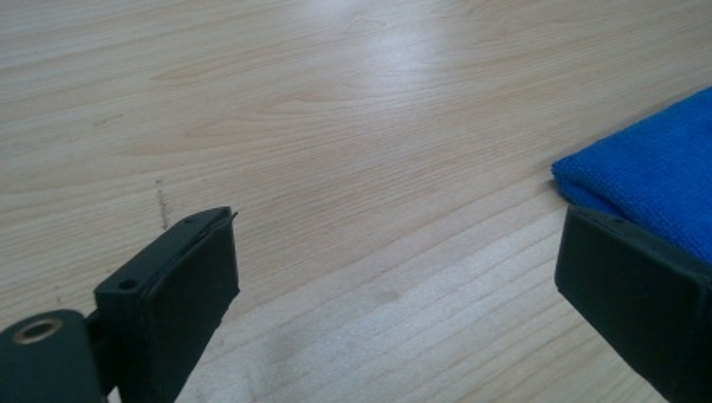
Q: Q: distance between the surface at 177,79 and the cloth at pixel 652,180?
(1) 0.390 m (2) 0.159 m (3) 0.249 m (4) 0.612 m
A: 3
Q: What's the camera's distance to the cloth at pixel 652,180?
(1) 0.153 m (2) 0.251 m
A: 1
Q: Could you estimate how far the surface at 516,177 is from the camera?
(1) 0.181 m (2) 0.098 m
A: 1
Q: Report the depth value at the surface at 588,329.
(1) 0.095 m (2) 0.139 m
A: 2
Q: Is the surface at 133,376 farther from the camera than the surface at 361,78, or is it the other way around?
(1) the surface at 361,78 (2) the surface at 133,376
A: 1
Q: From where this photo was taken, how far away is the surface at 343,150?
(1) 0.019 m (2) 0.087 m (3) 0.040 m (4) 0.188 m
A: 4
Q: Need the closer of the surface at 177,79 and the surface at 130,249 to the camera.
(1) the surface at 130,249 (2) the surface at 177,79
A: 1
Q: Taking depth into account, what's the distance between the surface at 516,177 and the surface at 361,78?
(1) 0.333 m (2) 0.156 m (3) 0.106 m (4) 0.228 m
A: 3
